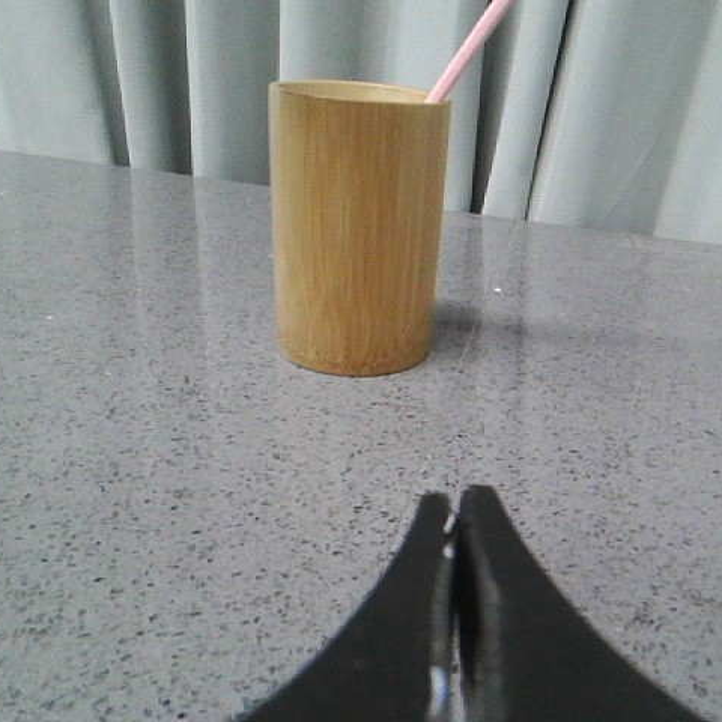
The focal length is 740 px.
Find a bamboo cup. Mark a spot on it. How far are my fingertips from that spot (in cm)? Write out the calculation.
Where the fingertips would meet: pixel (474, 546), depth ≈ 11.7 cm
Bamboo cup: pixel (358, 226), depth ≈ 32.2 cm
Ahead = object depth - fingertip depth = 32.2 - 11.7 = 20.5 cm
Right of the fingertips ≈ -4.5 cm
Down from the fingertips ≈ -8.3 cm
Distance = sqrt(ahead^2 + right^2 + down^2) = sqrt(20.5^2 + (-4.5)^2 + (-8.3)^2) = 22.6 cm
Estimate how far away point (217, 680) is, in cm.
19.1
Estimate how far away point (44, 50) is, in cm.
67.7
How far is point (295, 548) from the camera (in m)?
0.240
